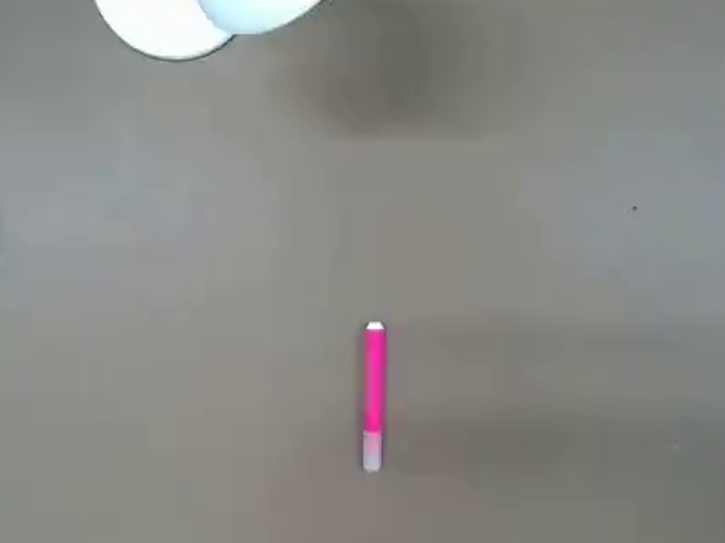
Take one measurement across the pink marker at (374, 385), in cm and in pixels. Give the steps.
Actual size ≈ 13.4 cm
Opposite edges: (373, 472), (375, 322)
Size in pixels = √((375 - 373)² + (472 - 322)²) = 150 px
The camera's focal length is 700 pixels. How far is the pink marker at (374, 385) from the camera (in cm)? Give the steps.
Depth = focal length · actual size / size in pixels = 700 · 13.4 / 150 = 62.5 cm
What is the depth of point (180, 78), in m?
0.592
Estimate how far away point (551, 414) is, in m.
0.631
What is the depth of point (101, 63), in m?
0.590
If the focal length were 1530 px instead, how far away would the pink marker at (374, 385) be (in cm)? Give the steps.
Depth = focal length · actual size / size in pixels = 1530 · 13.4 / 150 = 136.7 cm
